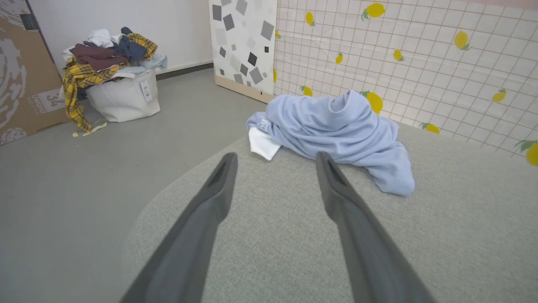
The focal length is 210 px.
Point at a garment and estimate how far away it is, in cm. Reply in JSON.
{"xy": [335, 126], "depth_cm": 28.5}
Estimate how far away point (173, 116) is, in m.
1.23
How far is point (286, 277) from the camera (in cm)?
19.3
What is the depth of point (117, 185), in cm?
77.9
